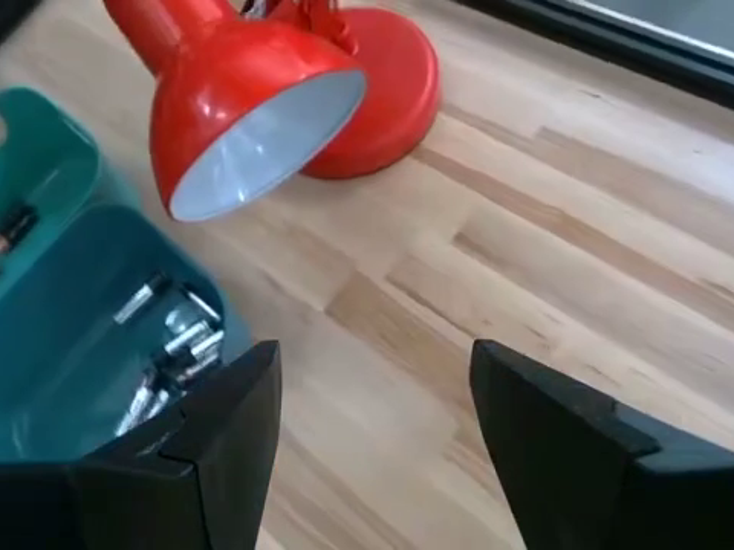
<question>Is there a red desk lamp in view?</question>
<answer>yep</answer>
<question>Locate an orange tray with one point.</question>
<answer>no orange tray visible</answer>
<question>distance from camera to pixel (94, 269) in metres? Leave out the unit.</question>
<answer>0.34</answer>
